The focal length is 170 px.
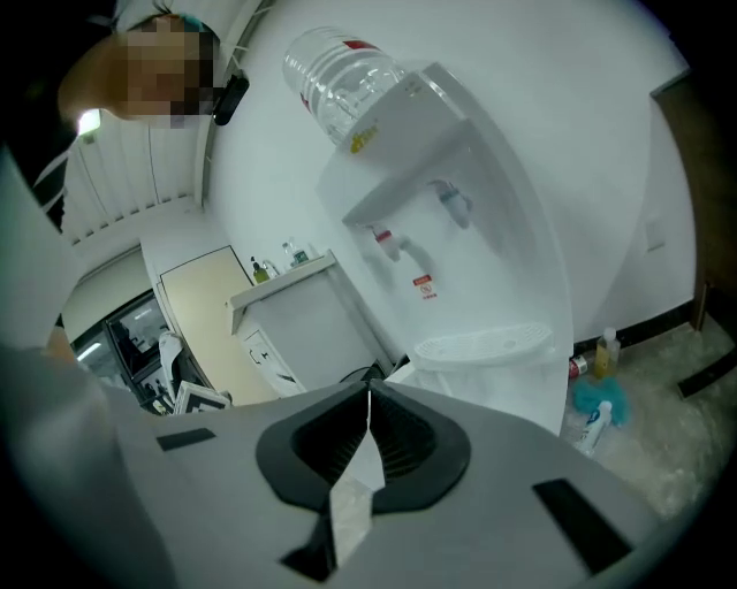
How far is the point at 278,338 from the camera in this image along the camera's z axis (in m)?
0.593

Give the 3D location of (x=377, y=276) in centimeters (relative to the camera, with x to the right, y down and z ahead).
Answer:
(1.4, -3.2, 31.8)

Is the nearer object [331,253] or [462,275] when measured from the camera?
[462,275]

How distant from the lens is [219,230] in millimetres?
1751

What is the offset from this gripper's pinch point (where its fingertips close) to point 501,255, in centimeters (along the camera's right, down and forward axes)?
(18.5, -10.4, 9.3)

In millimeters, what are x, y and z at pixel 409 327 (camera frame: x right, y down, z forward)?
(78, 66, 334)

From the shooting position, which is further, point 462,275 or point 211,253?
point 211,253

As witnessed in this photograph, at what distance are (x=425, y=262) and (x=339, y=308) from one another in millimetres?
636

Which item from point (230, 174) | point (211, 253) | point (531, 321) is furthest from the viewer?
point (211, 253)

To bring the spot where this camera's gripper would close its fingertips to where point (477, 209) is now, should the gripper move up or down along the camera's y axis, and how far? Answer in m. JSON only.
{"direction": "up", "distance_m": 0.164}

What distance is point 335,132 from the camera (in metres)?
0.288

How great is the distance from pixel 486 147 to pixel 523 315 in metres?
0.231

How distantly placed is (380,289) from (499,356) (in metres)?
0.221

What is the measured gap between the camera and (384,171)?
0.214m

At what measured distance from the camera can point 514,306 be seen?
212 mm

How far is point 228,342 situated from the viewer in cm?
142.8

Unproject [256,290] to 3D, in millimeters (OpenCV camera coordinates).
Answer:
(-409, -12, 562)

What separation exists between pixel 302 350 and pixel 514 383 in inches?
28.05

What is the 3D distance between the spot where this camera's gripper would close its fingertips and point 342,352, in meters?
0.727

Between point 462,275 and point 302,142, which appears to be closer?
point 462,275

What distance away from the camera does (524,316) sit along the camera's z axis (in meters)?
0.206

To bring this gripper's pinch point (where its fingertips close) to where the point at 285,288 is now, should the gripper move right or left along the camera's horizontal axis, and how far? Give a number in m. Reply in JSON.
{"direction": "left", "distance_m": 0.339}

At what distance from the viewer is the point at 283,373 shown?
2.137 ft

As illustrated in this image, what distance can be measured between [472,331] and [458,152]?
27.3cm

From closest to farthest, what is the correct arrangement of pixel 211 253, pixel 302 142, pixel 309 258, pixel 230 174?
pixel 302 142 < pixel 309 258 < pixel 230 174 < pixel 211 253

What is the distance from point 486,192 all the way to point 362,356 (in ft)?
2.747

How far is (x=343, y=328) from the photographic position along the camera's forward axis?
0.835 m
